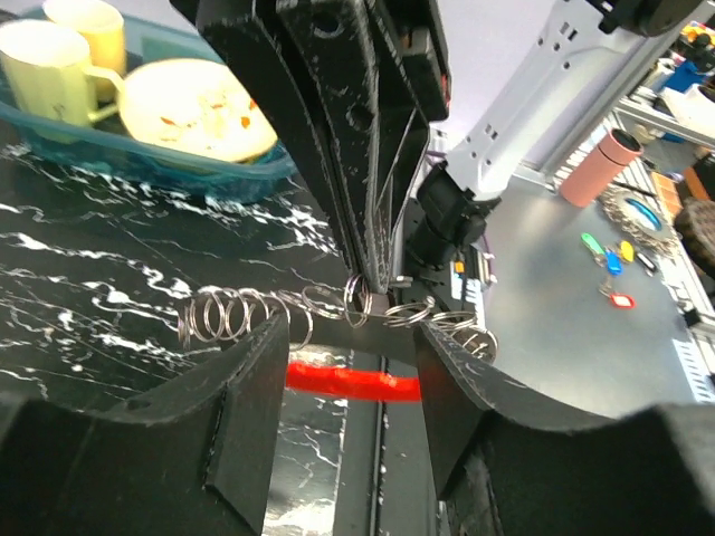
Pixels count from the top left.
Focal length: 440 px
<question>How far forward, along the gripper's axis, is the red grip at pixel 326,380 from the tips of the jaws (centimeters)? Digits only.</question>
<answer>2.3</answer>
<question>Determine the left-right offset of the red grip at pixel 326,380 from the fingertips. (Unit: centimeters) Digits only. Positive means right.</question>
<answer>-1.5</answer>
